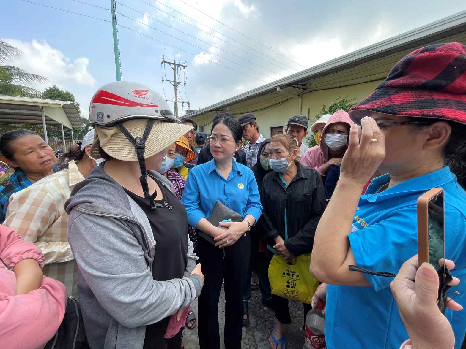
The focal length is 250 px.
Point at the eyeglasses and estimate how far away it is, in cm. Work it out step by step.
Pixel: (401, 123)
Opposite edges: (377, 125), (433, 121)
Apparent span = √((433 − 377)² + (125 − 121)²) = 56 px
Real span ≈ 13.7 cm
Depth = focal length × real span / apparent span = 250 × 13.7 / 56 = 61.2 cm
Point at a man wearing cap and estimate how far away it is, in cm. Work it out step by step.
Pixel: (251, 137)
Opposite edges: (248, 112), (254, 164)
Apparent span = √((254 − 248)² + (164 − 112)²) = 52 px
Real span ≈ 49.6 cm
Depth = focal length × real span / apparent span = 250 × 49.6 / 52 = 238.5 cm
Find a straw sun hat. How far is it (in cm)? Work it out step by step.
Pixel: (136, 129)
Opposite edges: (92, 145), (192, 128)
Apparent span = √((192 − 92)² + (145 − 128)²) = 101 px
Real span ≈ 28.2 cm
Depth = focal length × real span / apparent span = 250 × 28.2 / 101 = 69.8 cm
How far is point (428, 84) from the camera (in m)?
0.566
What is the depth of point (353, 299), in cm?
66.2
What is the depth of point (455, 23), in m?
2.137
